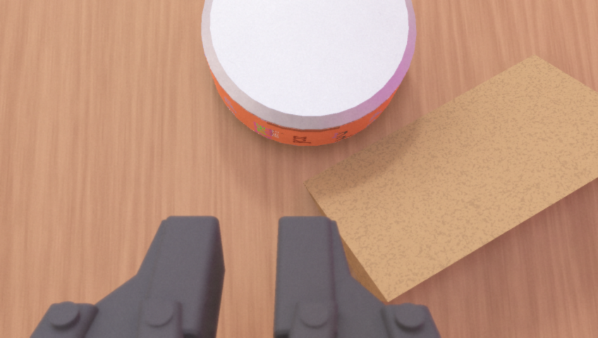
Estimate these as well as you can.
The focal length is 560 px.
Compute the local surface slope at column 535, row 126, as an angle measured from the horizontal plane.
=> approximately 36 deg
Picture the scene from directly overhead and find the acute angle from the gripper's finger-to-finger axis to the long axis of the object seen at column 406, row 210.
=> approximately 30 deg
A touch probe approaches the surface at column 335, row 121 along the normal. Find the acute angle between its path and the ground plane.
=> approximately 45 deg
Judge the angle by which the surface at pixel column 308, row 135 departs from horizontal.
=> approximately 90 deg
